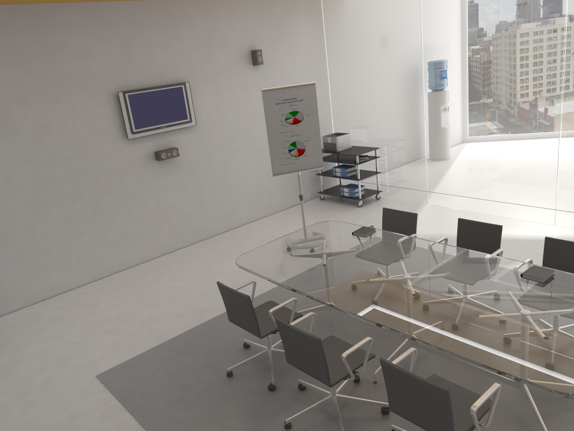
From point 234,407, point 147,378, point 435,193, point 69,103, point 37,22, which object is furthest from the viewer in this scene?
point 435,193

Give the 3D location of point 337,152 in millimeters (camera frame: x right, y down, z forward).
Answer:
(810, -1018, 8028)

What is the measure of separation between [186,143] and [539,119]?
4543 millimetres

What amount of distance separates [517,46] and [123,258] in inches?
221

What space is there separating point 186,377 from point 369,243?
6.48 feet

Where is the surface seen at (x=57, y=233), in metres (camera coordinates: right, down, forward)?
(-2.75, 0.21, 5.95)

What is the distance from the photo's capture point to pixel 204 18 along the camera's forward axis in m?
6.76

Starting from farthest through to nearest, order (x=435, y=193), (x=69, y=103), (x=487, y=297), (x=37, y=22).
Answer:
(x=435, y=193), (x=69, y=103), (x=37, y=22), (x=487, y=297)

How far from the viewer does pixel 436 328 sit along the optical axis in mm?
3096

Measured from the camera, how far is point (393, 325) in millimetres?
3185

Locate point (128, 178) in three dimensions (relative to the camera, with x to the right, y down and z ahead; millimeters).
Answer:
(-2045, -481, 6419)

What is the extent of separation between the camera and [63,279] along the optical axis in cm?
608

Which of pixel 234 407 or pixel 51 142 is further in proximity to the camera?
pixel 51 142

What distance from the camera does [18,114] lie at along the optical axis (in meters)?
5.48

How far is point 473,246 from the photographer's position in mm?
4581

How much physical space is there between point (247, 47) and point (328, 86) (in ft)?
5.81

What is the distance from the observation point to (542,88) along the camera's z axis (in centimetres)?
592

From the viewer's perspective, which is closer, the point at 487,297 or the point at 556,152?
the point at 487,297

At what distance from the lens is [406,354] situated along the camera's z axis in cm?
300

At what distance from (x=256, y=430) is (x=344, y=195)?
16.8ft

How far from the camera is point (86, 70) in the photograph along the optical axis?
5.87 meters

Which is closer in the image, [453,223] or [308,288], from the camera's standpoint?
[308,288]

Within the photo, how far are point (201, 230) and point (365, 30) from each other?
3.93 m
